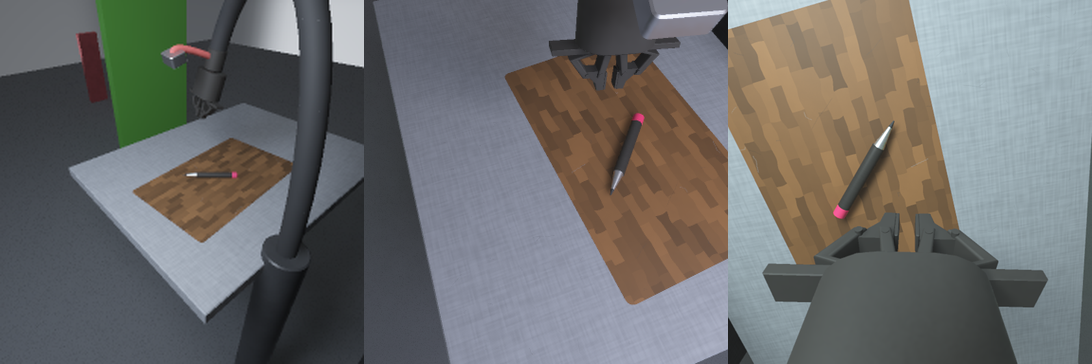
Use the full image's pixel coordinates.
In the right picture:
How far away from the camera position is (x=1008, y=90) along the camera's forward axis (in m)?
0.281

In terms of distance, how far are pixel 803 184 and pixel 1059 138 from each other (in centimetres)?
34.8

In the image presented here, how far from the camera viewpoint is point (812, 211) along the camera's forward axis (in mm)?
315

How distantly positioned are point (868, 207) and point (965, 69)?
21.5 centimetres

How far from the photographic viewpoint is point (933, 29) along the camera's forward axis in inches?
10.15

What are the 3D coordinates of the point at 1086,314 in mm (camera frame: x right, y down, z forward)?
(1041, 781, 1335)

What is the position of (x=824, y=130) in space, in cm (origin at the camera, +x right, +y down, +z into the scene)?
(-10.7, -6.4, 28.4)

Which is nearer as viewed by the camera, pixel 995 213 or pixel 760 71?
pixel 760 71

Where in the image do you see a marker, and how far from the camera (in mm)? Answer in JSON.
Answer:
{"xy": [863, 174], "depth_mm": 286}

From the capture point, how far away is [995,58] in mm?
270

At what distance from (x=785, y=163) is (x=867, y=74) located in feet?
0.503

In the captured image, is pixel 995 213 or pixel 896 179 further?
pixel 995 213

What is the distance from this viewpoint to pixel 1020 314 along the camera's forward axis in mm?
391

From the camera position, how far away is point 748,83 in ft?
0.867

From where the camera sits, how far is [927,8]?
25.1cm

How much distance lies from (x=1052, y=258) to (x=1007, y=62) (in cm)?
29.9

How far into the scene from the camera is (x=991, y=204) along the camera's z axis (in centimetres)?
32.6

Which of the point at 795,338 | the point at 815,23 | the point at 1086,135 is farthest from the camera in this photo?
the point at 795,338
